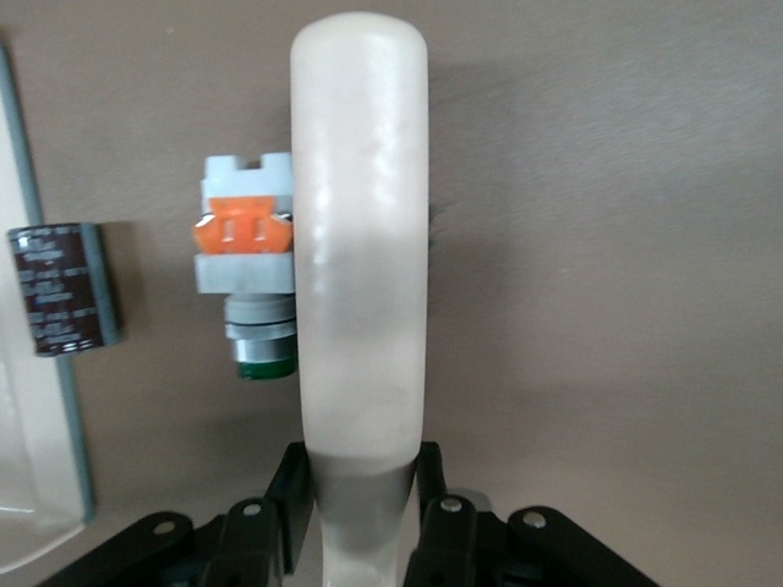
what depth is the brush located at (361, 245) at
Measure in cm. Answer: It's roughly 12.7 centimetres from the lens.
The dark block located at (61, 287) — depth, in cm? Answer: Looks like 18.7 centimetres.
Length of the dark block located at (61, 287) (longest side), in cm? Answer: 5.2 centimetres.
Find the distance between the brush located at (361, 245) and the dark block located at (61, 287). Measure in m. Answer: roughly 0.138 metres
